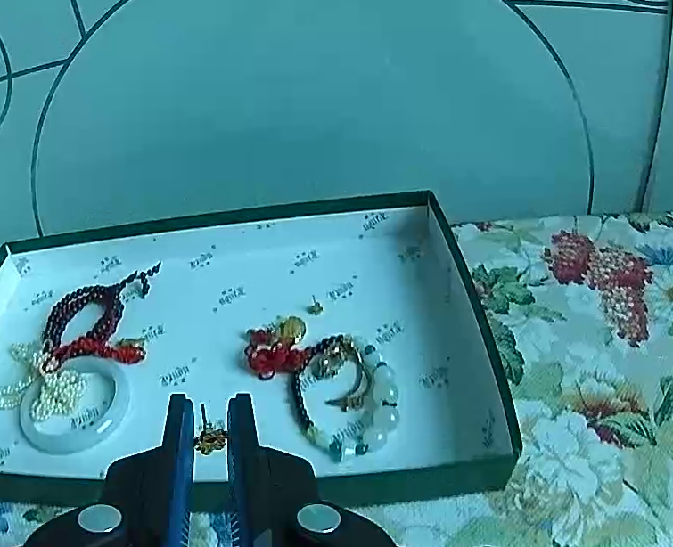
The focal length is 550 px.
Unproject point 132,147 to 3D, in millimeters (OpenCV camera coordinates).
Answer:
(-159, -101, 406)

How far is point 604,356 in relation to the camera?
308 millimetres

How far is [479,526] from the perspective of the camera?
23.3cm

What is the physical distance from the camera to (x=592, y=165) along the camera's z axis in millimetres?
441

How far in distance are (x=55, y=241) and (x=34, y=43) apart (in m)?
0.157

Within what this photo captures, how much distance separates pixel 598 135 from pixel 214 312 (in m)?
0.346

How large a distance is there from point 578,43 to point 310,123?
22.4 centimetres

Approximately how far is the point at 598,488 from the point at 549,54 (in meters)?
0.304

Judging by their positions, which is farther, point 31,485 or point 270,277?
point 270,277

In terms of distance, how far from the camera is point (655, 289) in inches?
13.65

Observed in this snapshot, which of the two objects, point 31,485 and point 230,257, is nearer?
point 31,485

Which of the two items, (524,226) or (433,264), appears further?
(524,226)

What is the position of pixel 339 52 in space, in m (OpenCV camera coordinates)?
(0.007, -0.157, 0.372)

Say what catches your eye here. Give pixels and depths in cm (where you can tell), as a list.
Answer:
- small gold earring [209,439]: 27.6 cm
- shallow green-edged white tray [477,329]: 29.4 cm
- pale bead bracelet [353,406]
- red knot charm [273,350]: 30.4 cm
- floral-cloth table [656,460]: 24.8 cm
- white jade ring [77,402]

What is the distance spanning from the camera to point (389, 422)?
0.889 ft

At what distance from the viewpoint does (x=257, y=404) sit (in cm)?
29.4

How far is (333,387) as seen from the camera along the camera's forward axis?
300mm

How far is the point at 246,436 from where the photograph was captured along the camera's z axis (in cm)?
10.3
